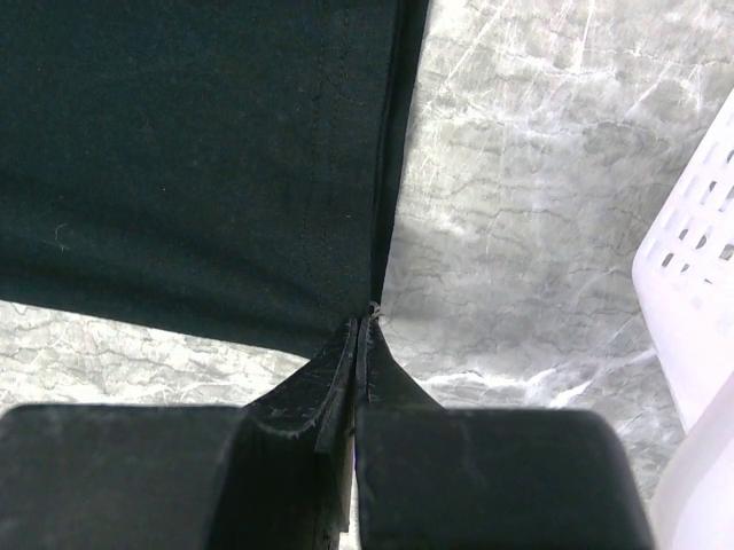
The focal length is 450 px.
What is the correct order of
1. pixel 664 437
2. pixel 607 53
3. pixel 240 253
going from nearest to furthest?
pixel 607 53, pixel 240 253, pixel 664 437

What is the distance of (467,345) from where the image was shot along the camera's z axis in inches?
7.18

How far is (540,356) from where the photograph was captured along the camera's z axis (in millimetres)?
183

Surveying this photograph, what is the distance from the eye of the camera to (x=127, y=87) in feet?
0.487

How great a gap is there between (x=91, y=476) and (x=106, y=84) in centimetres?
15.7

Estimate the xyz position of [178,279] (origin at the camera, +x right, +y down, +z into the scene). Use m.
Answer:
(-0.076, 0.003, 0.173)

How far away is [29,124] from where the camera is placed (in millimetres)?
154

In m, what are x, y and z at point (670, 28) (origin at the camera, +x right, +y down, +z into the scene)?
(0.090, -0.075, 0.137)

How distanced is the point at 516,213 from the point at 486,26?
62 mm

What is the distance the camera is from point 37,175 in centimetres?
16.2

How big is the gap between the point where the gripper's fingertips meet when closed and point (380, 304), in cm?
2.9

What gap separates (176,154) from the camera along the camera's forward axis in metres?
0.156

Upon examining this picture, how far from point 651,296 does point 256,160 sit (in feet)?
0.442

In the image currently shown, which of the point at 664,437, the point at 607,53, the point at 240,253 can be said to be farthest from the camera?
the point at 664,437

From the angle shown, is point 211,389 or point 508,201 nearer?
point 508,201

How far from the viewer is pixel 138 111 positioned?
15.1 cm

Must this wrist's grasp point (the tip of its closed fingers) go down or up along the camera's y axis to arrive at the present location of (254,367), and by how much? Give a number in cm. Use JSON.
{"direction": "down", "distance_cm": 2.2}

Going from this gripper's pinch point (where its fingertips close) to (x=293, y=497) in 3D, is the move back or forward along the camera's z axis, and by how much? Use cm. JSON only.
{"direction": "back", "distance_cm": 9.6}

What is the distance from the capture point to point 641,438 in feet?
0.643

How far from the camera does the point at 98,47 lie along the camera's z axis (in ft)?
0.472

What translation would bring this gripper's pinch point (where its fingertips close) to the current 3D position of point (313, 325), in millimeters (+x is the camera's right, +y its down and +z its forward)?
(-19, 3, 29)

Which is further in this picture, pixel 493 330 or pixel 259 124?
pixel 493 330

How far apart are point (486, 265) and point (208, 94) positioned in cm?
11.4

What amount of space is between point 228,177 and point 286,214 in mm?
24

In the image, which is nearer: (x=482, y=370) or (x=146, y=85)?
(x=146, y=85)

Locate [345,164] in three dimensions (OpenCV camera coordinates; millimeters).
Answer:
(-10, -37, 155)

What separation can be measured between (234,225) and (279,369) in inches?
2.55
